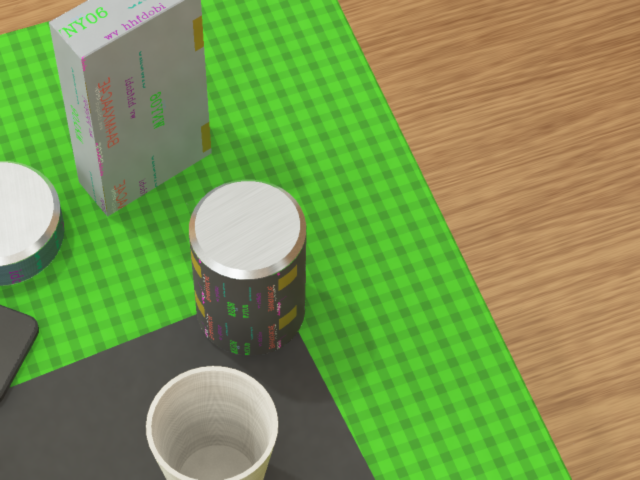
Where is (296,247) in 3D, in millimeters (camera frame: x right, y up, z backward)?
(-15, -5, -1099)

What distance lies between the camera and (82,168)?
4.011ft

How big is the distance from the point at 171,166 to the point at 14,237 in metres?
0.126

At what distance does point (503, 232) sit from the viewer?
2026 millimetres

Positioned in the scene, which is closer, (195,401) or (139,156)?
(195,401)

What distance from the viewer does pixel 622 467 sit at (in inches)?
73.78

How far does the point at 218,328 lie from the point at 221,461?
87mm

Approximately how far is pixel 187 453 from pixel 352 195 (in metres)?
0.232

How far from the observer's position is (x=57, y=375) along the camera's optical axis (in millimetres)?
1172

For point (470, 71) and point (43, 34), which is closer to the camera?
point (43, 34)

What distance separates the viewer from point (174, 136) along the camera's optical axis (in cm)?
121.7

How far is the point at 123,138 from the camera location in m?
1.177

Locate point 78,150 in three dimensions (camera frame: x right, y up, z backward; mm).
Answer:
(-165, 61, -1205)

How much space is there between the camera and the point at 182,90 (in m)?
1.181

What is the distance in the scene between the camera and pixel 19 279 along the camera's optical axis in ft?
3.939

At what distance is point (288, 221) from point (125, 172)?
0.515 feet

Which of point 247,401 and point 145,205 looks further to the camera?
point 145,205
